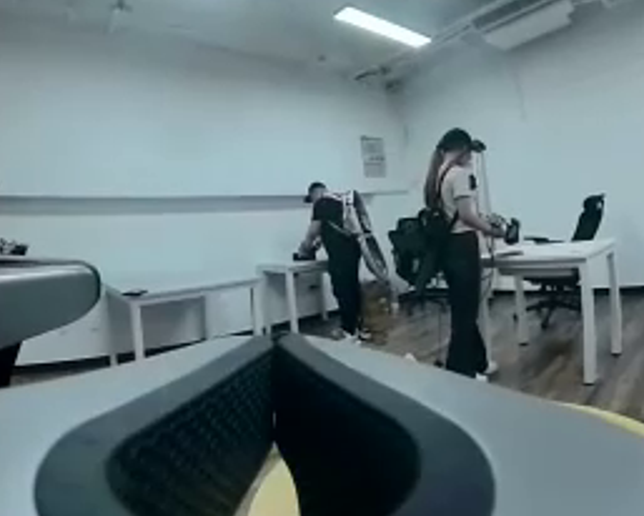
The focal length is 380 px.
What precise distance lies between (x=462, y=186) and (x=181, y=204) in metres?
2.294

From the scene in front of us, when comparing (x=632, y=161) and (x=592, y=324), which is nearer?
(x=592, y=324)

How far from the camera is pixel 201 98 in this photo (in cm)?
318.5

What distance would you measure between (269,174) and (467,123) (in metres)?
2.404

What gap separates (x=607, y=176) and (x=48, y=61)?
512.2cm

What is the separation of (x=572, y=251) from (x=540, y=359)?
805 millimetres

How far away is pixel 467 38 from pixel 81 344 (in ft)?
16.374

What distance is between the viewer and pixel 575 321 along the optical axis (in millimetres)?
2944

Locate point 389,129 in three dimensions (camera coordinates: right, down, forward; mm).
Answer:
(905, -1637, 4695)

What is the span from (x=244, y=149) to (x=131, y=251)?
56.05 inches

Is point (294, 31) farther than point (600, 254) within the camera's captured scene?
Yes

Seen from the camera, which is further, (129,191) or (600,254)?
(129,191)

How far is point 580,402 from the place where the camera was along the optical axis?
1.801m

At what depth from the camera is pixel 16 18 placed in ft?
6.886

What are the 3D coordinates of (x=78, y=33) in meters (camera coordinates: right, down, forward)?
(-2.074, -1.812, 2.438)

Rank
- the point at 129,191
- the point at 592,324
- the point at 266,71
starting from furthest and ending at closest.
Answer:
1. the point at 266,71
2. the point at 129,191
3. the point at 592,324

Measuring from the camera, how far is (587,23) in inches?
112.28

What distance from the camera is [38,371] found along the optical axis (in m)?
2.493

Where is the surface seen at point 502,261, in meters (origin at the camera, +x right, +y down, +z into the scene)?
(1.104, 0.056, 2.283)

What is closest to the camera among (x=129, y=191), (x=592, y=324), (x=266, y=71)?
(x=592, y=324)

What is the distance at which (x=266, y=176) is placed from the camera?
3648 mm

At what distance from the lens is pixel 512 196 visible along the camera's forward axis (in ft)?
12.947

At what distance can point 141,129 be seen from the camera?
9.446 feet
